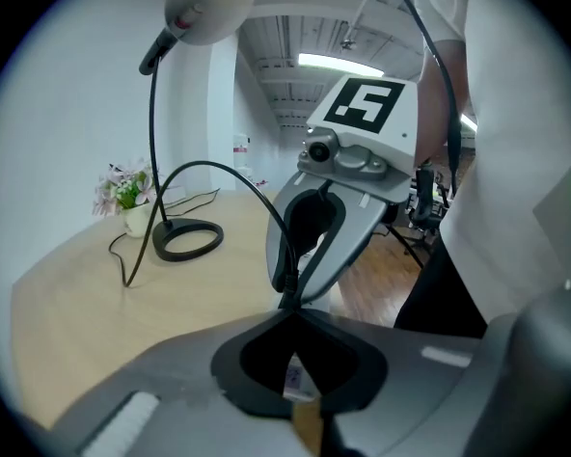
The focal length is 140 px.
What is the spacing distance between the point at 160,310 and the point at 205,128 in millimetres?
1198

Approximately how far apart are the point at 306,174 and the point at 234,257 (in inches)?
6.97

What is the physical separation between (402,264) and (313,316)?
6.031 ft

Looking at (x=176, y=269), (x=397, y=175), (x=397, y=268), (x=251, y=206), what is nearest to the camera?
(x=397, y=175)

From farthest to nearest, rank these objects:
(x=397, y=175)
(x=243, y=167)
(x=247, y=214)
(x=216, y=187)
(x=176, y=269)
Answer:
(x=243, y=167), (x=216, y=187), (x=247, y=214), (x=176, y=269), (x=397, y=175)

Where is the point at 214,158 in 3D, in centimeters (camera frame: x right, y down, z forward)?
(-56.7, -56.5, 104.7)

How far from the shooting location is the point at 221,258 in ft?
0.766

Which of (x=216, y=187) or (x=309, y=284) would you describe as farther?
(x=216, y=187)

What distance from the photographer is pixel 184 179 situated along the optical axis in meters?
1.023

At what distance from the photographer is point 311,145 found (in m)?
0.121

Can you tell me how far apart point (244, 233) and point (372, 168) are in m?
0.273

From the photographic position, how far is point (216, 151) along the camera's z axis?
1058 millimetres

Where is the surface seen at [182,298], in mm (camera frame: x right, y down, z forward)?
(-132, 89, 153)

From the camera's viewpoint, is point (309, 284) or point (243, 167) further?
point (243, 167)

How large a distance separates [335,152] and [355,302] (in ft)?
3.810

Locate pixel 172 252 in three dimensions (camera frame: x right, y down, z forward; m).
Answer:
(-0.217, 0.044, 0.237)

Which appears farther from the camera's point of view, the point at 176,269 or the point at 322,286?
the point at 176,269

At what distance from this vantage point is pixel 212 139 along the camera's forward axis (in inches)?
38.43

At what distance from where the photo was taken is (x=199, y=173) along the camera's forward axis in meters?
1.008

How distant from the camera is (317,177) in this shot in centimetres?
13.7

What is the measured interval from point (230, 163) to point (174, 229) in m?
1.250

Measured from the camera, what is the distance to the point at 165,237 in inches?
10.23

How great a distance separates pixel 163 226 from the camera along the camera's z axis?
29.6cm
